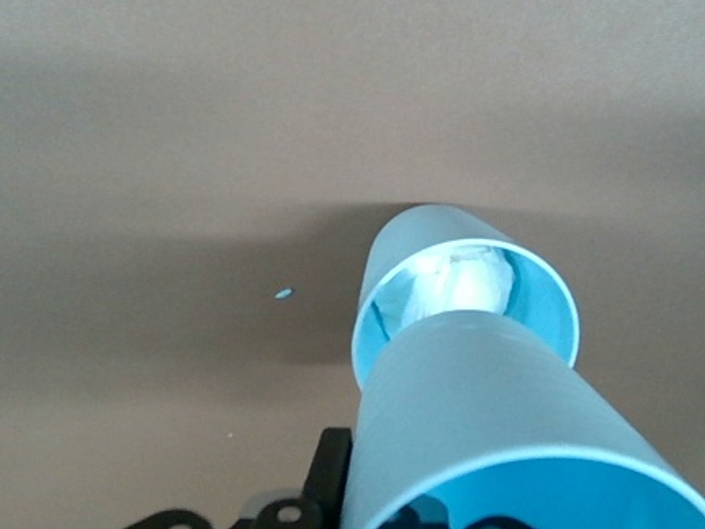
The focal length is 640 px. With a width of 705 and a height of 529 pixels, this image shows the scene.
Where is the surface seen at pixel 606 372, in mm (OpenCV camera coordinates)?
(127, 54, 309)

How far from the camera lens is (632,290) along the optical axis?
29.4 centimetres

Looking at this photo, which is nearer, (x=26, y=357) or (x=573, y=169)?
(x=573, y=169)

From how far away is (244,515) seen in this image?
316 mm

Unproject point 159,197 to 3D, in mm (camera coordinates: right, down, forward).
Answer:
(-81, -28, 272)

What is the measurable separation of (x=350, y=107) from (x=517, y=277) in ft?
0.318

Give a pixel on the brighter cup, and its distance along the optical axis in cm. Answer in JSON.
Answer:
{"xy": [519, 456], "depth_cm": 10.5}

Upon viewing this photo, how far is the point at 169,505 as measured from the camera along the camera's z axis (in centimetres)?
32.8

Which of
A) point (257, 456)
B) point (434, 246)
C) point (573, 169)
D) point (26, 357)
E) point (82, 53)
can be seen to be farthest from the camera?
point (257, 456)

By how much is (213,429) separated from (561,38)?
0.782 ft

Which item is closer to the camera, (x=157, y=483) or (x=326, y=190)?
(x=326, y=190)

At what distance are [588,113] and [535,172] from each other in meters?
0.033

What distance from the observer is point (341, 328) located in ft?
0.972

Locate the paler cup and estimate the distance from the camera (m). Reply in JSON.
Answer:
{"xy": [465, 292], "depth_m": 0.250}

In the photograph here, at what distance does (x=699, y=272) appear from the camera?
0.292 meters

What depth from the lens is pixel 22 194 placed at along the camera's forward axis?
0.885 ft

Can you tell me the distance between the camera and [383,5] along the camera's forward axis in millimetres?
247

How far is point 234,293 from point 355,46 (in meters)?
0.119

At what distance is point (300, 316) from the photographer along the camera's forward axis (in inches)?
11.55
